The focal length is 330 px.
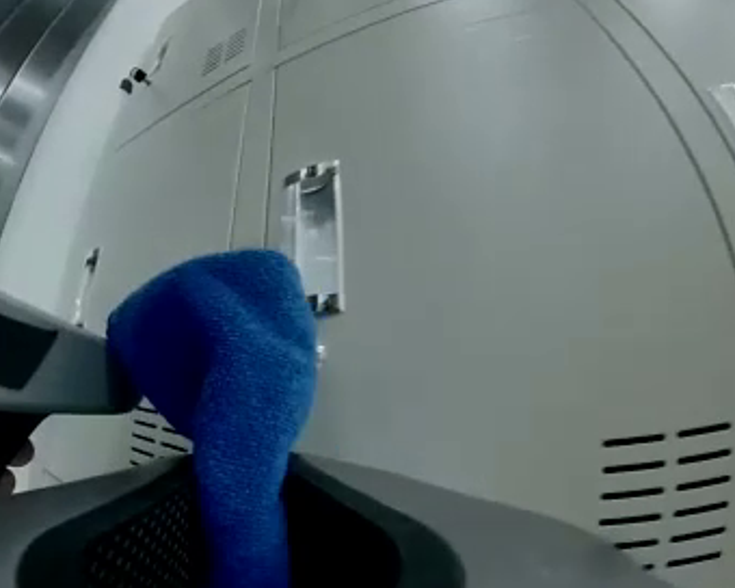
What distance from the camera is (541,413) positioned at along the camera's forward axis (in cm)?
13.7

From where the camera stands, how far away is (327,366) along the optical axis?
0.171 meters

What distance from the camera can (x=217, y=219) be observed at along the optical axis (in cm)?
23.2

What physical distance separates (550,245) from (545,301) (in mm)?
27

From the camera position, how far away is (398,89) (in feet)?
0.705

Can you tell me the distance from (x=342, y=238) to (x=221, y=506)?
6.02 inches

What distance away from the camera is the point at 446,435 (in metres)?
0.145

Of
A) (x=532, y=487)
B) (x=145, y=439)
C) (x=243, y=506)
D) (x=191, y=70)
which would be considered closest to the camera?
(x=243, y=506)

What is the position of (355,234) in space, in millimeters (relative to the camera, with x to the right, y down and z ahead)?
(-6, -34, 191)

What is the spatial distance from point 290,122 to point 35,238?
38.1 centimetres

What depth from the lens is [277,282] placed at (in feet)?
0.316

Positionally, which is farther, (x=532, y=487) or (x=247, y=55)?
(x=247, y=55)

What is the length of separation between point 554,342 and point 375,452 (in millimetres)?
94

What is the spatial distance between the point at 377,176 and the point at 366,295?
7.5cm

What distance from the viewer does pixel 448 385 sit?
0.498 feet

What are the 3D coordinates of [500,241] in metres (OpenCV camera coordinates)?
(0.066, -0.025, 0.165)

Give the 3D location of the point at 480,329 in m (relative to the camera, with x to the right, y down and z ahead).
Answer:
(0.052, 0.016, 0.156)

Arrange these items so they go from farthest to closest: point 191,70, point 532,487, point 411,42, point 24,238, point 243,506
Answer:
point 191,70, point 24,238, point 411,42, point 532,487, point 243,506

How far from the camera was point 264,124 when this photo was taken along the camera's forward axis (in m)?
0.250

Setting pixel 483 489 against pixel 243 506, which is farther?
pixel 483 489

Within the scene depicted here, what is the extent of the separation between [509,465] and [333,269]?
13.0 cm

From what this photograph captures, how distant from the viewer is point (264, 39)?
30.2cm
